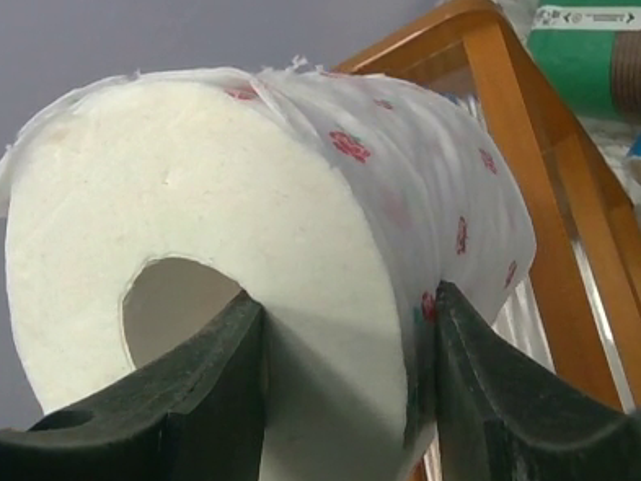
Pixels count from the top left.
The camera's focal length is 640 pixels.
<question>Distance of the roll @ (330, 211) relative to the spot at (137, 480) (metres)?</question>
<answer>0.064 metres.</answer>
<question>Estimate the true distance between the spot at (132, 442) and the spot at (359, 242). In metres, please.</question>
<answer>0.062 metres.</answer>
<question>How far from the camera would you say the roll @ (330, 211) is (metres)?</question>
<answer>0.117 metres.</answer>
<question>The spot at (137, 480) is how far from the camera (metres)?</question>
<answer>0.063 metres.</answer>
<question>Report the depth value at the spot at (509, 240). In metres, please.</question>
<answer>0.196 metres.</answer>
<question>For the spot at (132, 442) and the spot at (359, 242), whose distance to the camera is larger?</question>
<answer>The spot at (359, 242).</answer>
